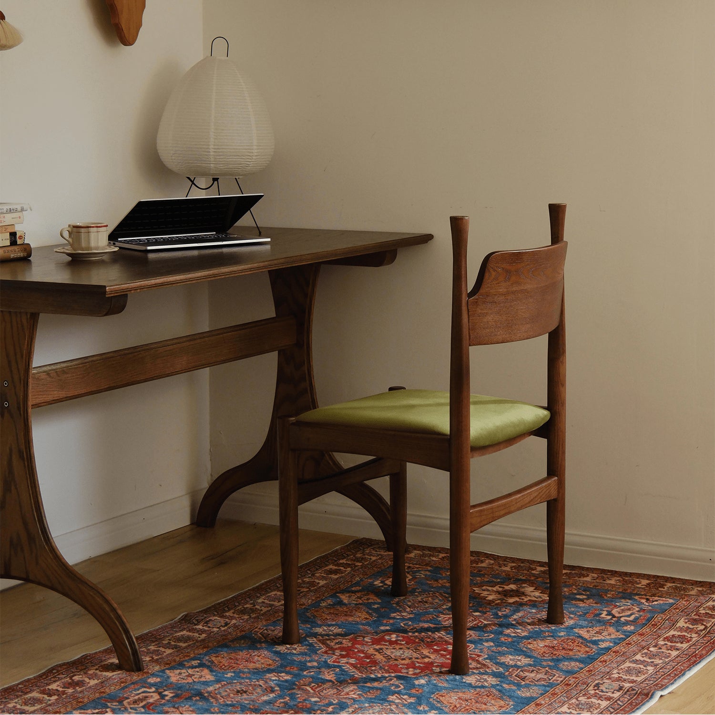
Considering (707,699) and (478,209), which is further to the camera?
(478,209)

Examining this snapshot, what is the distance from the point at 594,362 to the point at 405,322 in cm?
67

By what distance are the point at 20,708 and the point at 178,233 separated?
5.08 feet

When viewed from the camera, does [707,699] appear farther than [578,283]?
No

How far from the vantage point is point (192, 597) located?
15.5 feet

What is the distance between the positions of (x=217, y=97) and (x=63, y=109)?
479mm

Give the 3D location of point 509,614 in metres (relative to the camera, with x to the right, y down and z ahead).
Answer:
(0.36, 0.61, 4.48)

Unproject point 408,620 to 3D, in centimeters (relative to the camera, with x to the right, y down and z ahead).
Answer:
(12, 61, 441)

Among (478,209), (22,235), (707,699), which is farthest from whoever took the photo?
(478,209)

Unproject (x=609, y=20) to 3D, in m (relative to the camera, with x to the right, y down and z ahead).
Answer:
(0.64, -0.86, 4.85)

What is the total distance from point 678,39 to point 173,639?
1.93 m

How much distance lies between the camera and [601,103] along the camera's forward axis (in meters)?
4.91

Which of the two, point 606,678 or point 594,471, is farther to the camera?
point 594,471

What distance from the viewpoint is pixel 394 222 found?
18.0 feet

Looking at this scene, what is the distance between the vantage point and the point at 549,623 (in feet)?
14.3

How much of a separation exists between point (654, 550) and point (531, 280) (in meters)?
1.39

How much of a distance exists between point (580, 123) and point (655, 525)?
42.4 inches

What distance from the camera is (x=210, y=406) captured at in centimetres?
615

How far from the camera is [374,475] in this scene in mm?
4505

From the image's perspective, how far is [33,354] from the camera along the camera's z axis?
4.28 metres

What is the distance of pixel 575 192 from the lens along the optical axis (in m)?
5.02

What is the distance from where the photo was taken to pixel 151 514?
5688mm

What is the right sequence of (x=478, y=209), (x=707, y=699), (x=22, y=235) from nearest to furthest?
(x=707, y=699), (x=22, y=235), (x=478, y=209)
